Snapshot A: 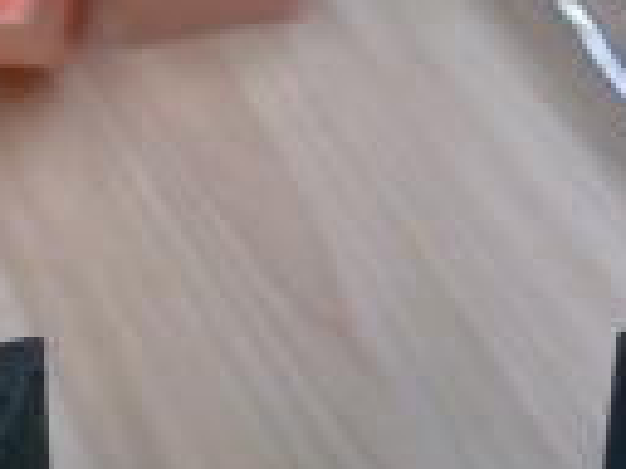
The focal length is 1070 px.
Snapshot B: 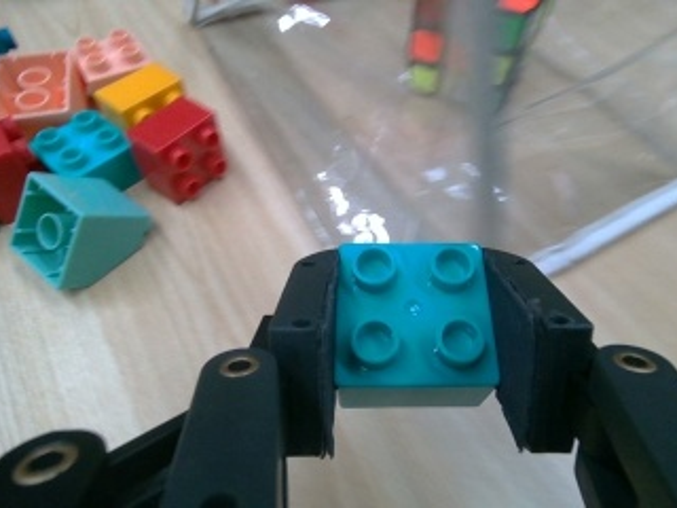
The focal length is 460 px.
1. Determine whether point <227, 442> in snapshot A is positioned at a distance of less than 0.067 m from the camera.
No.
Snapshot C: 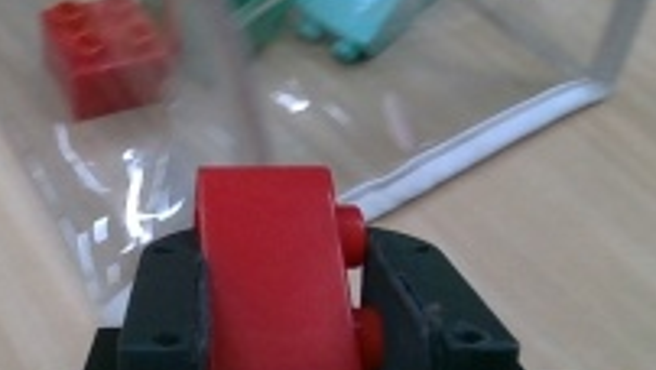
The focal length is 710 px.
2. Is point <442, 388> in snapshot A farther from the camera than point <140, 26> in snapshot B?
No.
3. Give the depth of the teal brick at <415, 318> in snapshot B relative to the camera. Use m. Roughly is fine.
Approximately 0.09 m.
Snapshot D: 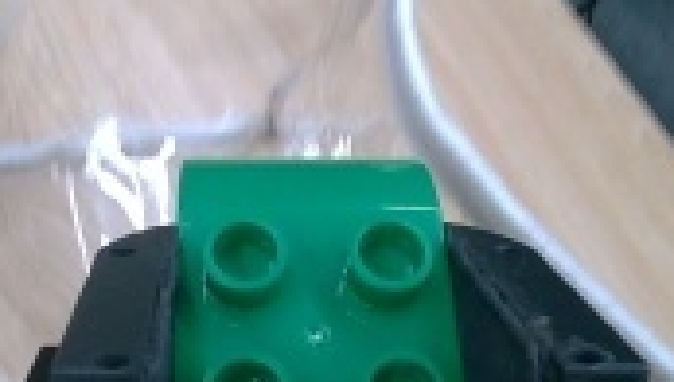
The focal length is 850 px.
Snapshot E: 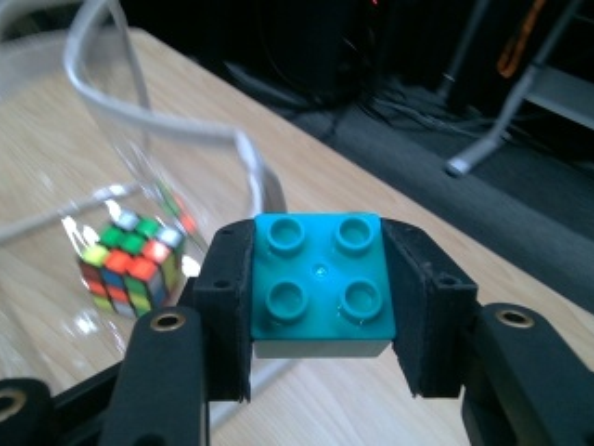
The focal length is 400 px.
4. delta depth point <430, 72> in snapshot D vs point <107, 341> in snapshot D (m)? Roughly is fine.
Approximately 0.36 m.
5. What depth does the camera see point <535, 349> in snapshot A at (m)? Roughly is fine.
Approximately 0.15 m.
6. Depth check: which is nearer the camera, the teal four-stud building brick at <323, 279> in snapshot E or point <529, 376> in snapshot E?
Point <529, 376> in snapshot E.
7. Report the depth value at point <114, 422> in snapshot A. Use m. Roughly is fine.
Approximately 0.14 m.
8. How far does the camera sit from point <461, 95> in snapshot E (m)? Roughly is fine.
Approximately 2.06 m.
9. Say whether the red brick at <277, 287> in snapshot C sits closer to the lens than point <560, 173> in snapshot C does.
Yes.
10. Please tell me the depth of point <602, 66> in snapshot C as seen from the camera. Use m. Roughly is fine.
Approximately 0.27 m.
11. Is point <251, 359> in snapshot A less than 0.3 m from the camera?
Yes.
